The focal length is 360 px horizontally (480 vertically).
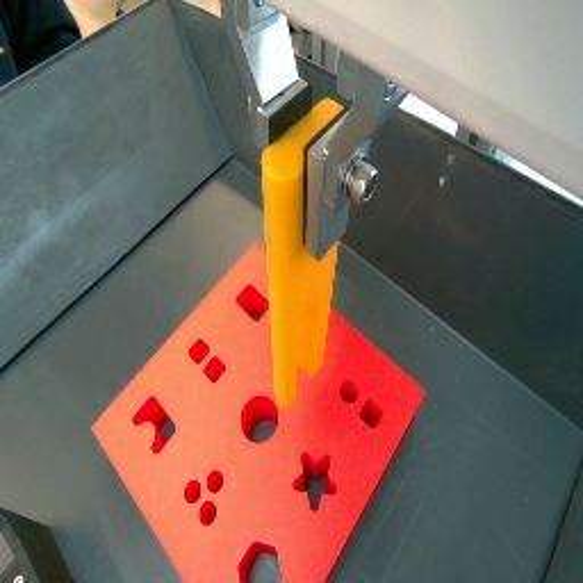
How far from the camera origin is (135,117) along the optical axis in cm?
48.7

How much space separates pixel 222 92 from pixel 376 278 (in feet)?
0.989

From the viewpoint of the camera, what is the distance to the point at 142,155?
0.497m

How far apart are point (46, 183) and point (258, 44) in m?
0.431

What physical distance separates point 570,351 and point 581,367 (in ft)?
0.049

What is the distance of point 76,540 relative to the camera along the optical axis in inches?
13.33

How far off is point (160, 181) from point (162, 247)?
7.4 centimetres

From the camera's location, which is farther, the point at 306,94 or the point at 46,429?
the point at 46,429

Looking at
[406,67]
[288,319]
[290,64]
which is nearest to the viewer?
[406,67]

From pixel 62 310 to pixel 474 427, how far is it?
49.9 cm

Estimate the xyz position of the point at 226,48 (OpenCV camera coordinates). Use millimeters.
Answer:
(-77, -239, 464)

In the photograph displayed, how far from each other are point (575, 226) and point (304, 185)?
0.293 meters

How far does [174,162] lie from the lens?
0.522 metres

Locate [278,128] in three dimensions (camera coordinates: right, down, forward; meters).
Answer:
(-0.002, -0.045, 0.131)

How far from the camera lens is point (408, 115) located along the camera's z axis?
0.365 metres

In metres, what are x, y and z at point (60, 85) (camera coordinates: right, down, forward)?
(-0.279, -0.192, 0.436)

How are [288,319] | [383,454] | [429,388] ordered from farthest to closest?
1. [429,388]
2. [383,454]
3. [288,319]

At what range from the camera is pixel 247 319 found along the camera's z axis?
0.379 meters

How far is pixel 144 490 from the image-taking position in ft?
1.009

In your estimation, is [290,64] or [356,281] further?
[356,281]

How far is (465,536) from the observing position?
1.050ft

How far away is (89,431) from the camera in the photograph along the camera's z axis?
1.265 feet

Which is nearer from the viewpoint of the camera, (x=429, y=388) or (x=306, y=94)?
(x=306, y=94)
